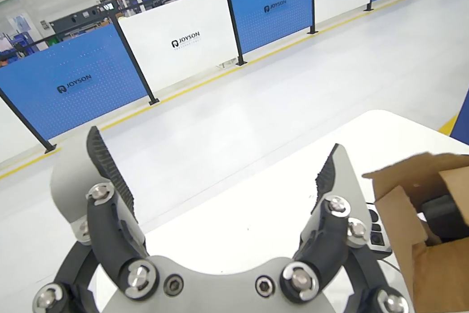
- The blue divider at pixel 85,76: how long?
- My estimate is 136 centimeters.
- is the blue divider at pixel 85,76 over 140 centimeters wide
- nope
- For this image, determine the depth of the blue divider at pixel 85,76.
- Estimated at 248 centimeters.
